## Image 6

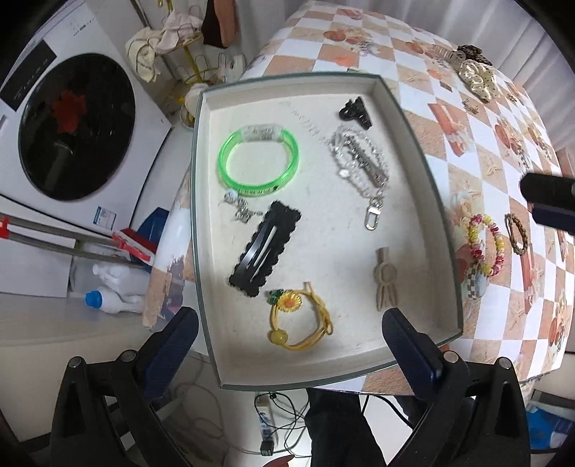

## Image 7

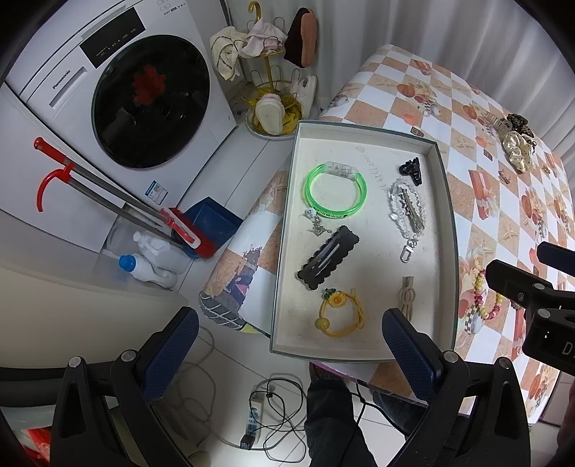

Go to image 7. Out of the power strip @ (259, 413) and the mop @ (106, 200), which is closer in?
mop
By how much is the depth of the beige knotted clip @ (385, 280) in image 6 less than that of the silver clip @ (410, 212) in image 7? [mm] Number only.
75
